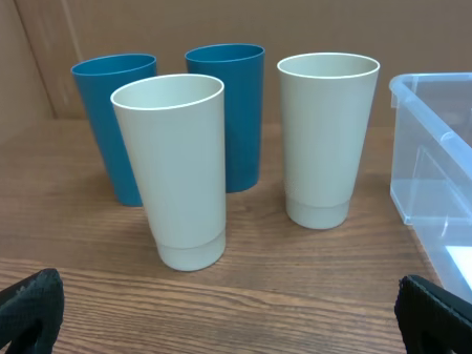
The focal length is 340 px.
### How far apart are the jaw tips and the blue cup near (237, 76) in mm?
approximately 289 millimetres

